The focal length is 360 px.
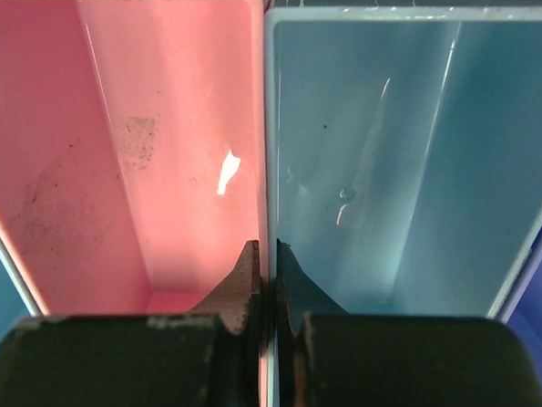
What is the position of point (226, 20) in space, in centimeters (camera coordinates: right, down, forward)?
(-1.7, -7.0, 13.6)

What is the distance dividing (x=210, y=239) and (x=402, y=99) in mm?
118

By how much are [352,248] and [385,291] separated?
0.136 feet

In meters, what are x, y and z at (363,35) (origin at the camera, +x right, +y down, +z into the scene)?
(0.037, -0.066, 0.139)

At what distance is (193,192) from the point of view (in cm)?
18.0

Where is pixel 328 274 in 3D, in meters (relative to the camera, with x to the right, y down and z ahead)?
(0.034, 0.042, 0.213)

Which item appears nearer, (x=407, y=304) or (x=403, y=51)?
(x=403, y=51)

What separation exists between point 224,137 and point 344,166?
60mm

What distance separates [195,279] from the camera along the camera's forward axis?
0.21m

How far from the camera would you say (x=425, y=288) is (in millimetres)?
184

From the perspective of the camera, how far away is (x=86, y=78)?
14.6 cm

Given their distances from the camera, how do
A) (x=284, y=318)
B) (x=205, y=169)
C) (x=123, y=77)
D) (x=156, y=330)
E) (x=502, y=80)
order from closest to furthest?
(x=156, y=330) < (x=284, y=318) < (x=502, y=80) < (x=123, y=77) < (x=205, y=169)

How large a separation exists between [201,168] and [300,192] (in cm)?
5.0

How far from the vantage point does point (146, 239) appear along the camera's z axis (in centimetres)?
19.3

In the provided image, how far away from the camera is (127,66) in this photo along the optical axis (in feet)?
0.48

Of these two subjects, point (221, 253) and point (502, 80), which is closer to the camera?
point (502, 80)

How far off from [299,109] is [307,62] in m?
0.02

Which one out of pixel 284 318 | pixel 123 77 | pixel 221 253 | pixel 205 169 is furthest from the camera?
pixel 221 253

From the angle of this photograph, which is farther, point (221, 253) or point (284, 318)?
point (221, 253)

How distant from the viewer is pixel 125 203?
0.18 metres

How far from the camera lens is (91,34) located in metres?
0.14

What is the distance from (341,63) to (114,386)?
144 millimetres

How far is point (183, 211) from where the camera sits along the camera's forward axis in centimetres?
18.6
